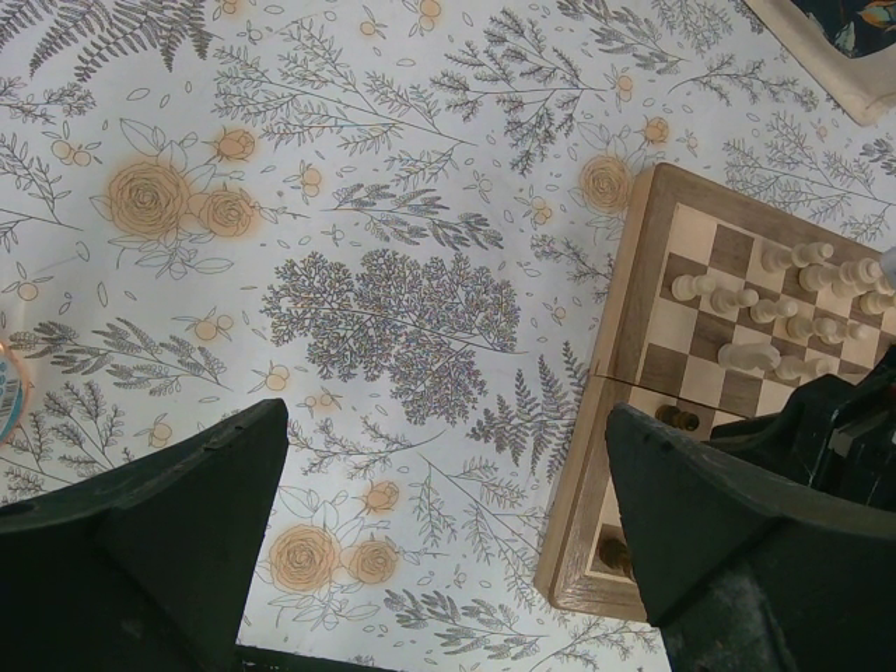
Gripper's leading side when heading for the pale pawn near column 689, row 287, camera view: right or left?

Right.

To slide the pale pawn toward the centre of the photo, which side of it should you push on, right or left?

Right.

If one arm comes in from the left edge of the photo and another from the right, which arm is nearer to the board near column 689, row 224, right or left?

Right.

